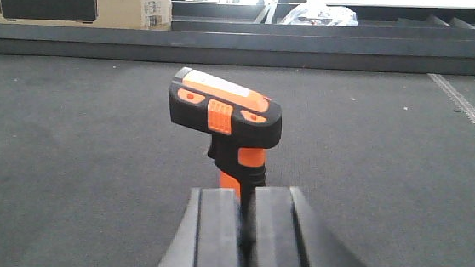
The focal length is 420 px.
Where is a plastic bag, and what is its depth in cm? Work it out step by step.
Pixel: (307, 13)
Opposite edges: (289, 12), (356, 14)
Span in pixels = √((356 − 289)² + (14 − 12)²) = 67 px
True span ≈ 27.0 cm
Depth = focal length × true span / span in pixels = 420 × 27.0 / 67 = 169.3 cm
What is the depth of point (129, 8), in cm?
102.6
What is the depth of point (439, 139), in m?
0.664
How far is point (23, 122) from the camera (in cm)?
72.6
